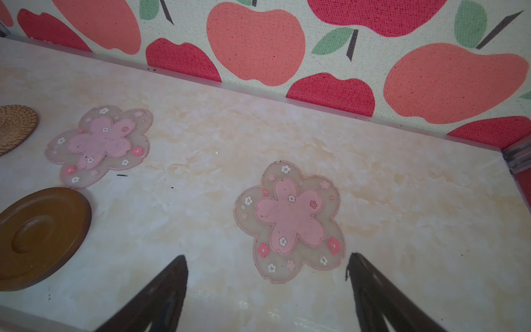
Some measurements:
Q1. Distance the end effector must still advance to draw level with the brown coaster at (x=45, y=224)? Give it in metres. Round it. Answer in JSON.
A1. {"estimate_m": 0.11}

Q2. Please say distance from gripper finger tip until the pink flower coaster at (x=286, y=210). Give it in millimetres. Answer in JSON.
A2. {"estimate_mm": 173}

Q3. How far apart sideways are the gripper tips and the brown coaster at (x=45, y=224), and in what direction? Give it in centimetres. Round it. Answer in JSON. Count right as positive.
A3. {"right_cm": -27}

